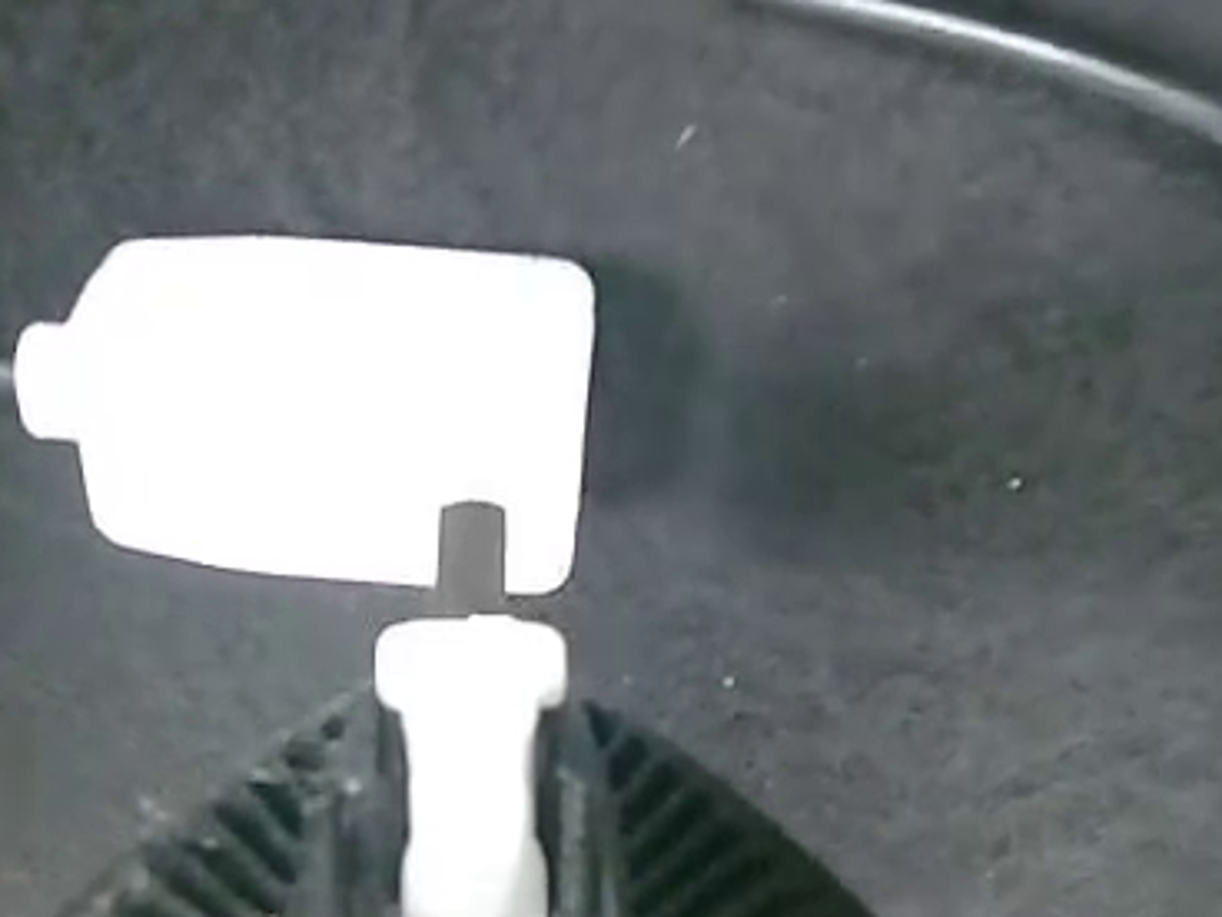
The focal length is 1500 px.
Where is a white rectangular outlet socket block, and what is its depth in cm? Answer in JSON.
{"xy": [283, 407], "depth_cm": 13.2}
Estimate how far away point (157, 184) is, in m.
0.147
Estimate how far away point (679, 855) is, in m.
0.111
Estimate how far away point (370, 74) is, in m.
0.139
